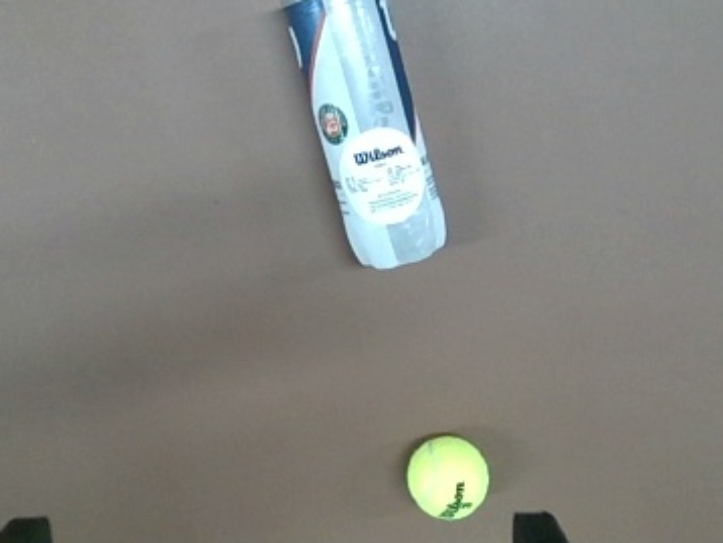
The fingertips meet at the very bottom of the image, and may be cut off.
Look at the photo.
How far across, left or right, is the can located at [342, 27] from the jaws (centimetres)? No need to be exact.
right by 2

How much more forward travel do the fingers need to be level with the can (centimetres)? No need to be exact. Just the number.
39

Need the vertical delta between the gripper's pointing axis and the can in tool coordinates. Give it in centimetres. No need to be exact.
up by 16

